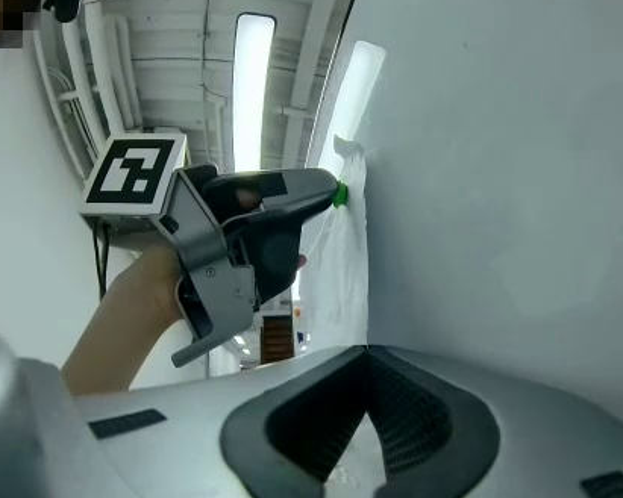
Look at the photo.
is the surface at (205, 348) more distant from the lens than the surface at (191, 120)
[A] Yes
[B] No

B

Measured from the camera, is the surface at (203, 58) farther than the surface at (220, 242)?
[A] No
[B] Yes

B

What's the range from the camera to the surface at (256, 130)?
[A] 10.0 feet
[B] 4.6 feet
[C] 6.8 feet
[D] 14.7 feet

B

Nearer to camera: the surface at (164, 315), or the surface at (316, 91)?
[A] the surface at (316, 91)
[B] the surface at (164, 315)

B

